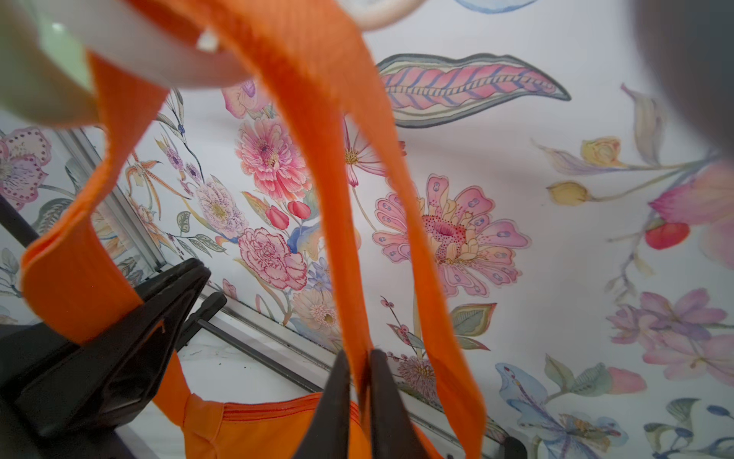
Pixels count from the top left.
Operator: Estimate the distance between the camera and point (99, 400).
A: 11.0 centimetres B: 21.2 centimetres C: 40.7 centimetres
Robot: A
Operator: how far away is point (71, 332) from the camera in this shot
A: 6.7 centimetres B: 11.1 centimetres C: 18.3 centimetres D: 30.1 centimetres
Robot: B
Operator: Length of the straight line joining point (565, 153) and point (99, 400)?
A: 44.5 centimetres B: 12.1 centimetres C: 28.8 centimetres D: 18.7 centimetres
Robot: C
Operator: Tell me: point (565, 153) or point (69, 311), which is nearer the camera?
A: point (565, 153) B: point (69, 311)
Robot: B
Operator: Quick one: depth of point (629, 417)?
A: 26.7 centimetres B: 41.6 centimetres C: 17.1 centimetres
Robot: A
Operator: Point (318, 349) — depth?
A: 20.7 centimetres B: 76.0 centimetres C: 49.2 centimetres D: 31.9 centimetres
Robot: C
